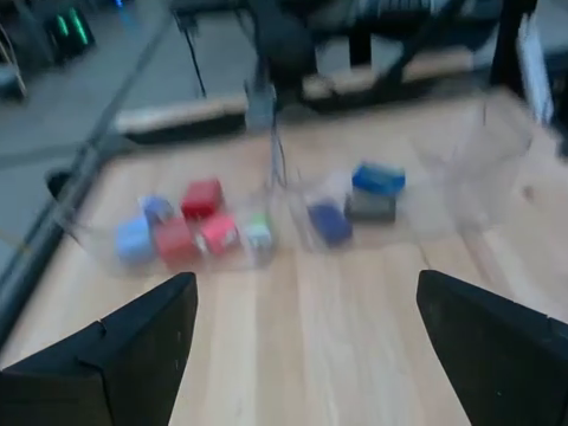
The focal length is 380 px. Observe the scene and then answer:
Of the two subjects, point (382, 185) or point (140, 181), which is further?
point (140, 181)

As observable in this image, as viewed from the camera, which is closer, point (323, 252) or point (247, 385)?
point (247, 385)

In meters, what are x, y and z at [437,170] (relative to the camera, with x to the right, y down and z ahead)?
(0.207, -0.057, 0.525)

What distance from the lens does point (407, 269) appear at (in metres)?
0.416

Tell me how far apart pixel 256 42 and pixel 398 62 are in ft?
0.764

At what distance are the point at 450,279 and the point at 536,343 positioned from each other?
0.032m

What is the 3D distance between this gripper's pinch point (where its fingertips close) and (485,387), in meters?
0.049

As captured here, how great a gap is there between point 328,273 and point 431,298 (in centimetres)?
33.4

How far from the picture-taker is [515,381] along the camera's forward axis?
2.81 inches

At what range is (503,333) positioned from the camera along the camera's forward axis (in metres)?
0.074

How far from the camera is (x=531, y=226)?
0.428m

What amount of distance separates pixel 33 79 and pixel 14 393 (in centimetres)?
511.7

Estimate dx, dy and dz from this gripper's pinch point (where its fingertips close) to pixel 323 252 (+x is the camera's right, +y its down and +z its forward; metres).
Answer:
(0.040, 0.026, 0.343)

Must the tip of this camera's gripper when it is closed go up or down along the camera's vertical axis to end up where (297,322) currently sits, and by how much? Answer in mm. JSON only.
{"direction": "down", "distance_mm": 92}

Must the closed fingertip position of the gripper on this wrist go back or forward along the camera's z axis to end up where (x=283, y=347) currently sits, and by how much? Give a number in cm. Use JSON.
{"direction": "forward", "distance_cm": 26.6}

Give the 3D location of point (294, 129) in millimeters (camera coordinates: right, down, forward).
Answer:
(17, -146, 675)

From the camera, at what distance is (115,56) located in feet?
13.523

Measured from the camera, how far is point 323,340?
37.3cm

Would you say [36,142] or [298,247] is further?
[36,142]

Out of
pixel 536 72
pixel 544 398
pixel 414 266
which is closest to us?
pixel 544 398

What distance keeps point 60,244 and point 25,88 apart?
436.8cm

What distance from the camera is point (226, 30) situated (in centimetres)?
398.2

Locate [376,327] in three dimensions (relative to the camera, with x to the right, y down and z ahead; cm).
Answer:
(9.0, 11.1, 37.3)

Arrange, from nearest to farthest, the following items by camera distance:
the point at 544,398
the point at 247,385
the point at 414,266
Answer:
the point at 544,398, the point at 247,385, the point at 414,266

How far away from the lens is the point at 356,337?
368mm

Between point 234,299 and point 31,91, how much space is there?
446.5cm

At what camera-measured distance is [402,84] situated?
688 millimetres
